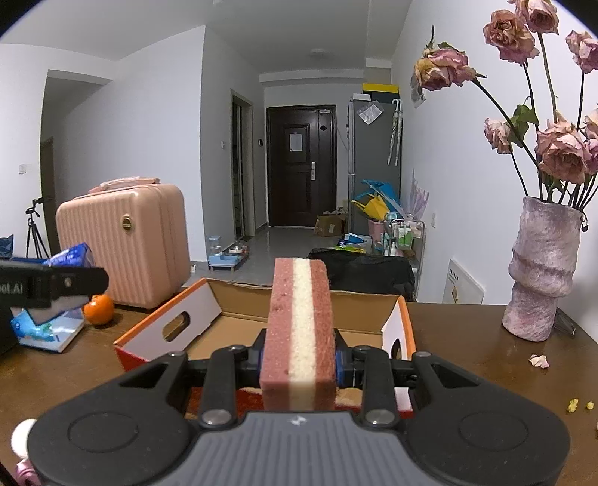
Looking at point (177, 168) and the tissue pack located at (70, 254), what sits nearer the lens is the tissue pack located at (70, 254).
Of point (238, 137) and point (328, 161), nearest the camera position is point (238, 137).
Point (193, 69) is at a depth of 2.16 m.
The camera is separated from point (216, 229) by 3.06 m.
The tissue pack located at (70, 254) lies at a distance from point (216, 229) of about 3.03 m.
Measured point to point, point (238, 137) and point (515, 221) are 3.61 m apart.
